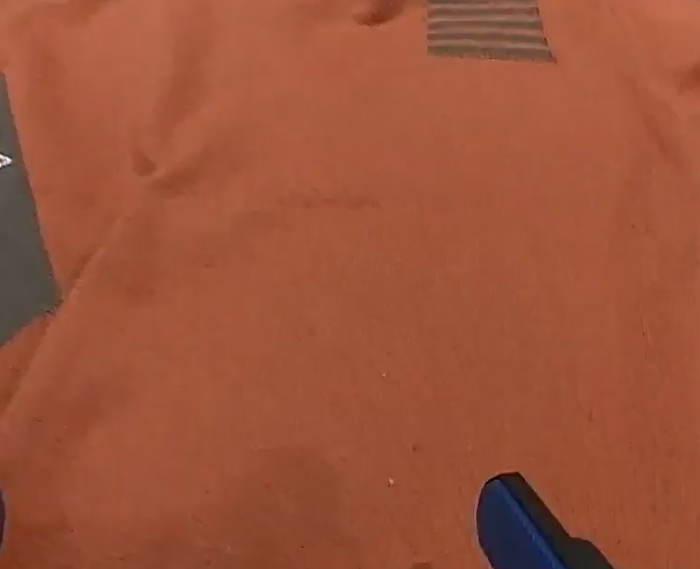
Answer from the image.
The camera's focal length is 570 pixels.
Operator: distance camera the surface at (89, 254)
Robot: 20.6 cm
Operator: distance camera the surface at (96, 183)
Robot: 22.5 cm
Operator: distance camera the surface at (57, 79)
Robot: 25.7 cm
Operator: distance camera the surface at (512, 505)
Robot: 10.2 cm
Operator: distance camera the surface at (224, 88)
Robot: 26.1 cm
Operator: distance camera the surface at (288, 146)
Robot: 24.2 cm
